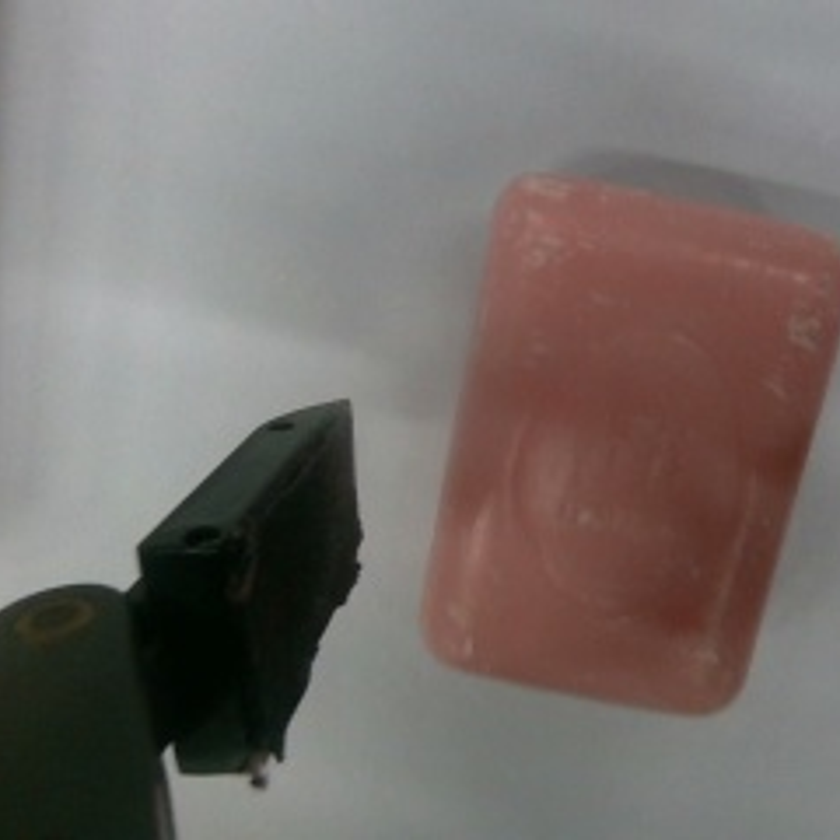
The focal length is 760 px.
### width of the pink soap bar near (663, 313) in mm? Number only.
50

### So how far away from us is the pink soap bar near (663, 313) in this picture in mm? Number only.
104

### How long is the pink soap bar near (663, 313) in reality in mm? Number only.
73

